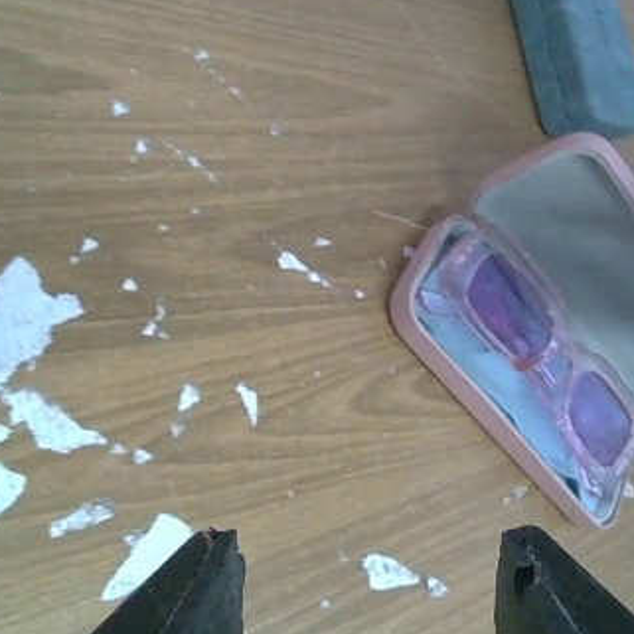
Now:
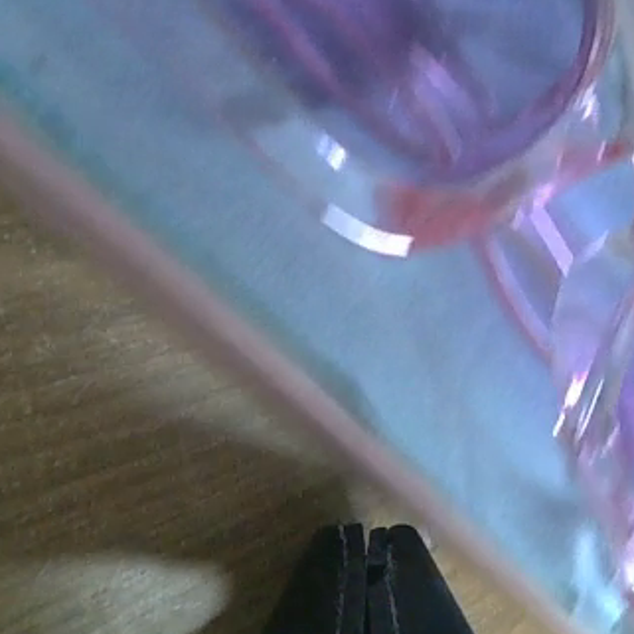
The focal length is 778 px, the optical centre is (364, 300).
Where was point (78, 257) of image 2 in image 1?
[441, 401]
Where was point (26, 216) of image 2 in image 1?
[433, 392]
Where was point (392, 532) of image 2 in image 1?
on the gripper
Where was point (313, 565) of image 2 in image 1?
on the gripper
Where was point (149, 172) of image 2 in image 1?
[449, 384]
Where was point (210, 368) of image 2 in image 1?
[465, 431]
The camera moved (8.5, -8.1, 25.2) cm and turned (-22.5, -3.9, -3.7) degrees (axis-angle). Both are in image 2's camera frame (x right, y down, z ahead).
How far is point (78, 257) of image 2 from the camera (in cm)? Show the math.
Match in image 1: (441, 401)
Lens distortion: small
Corrected for the turn = (441, 401) rotated by (22.5, 3.9, 3.7) degrees = (502, 96)
Shift in x = 502 - 78 = 424 px
Pixels from centre = 502 - 364 = 138 px
Depth = (focal length · move right - pixels from centre · move ahead) / shift = (778 · 8.5 - 138 · 25.2) / 424 = (6613 - 3477.6) / 424 = 3135.4 / 424 = 7.4 cm
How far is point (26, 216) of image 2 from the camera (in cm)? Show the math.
Match in image 1: (433, 392)
Lens distortion: small
Corrected for the turn = (433, 392) rotated by (22.5, 3.9, 3.7) degrees = (494, 86)
Shift in x = 494 - 26 = 468 px
Pixels from centre = 494 - 364 = 130 px
Depth = (focal length · move right - pixels from centre · move ahead) / shift = (778 · 8.5 - 130 · 25.2) / 468 = (6613 - 3276) / 468 = 3337 / 468 = 7.1 cm
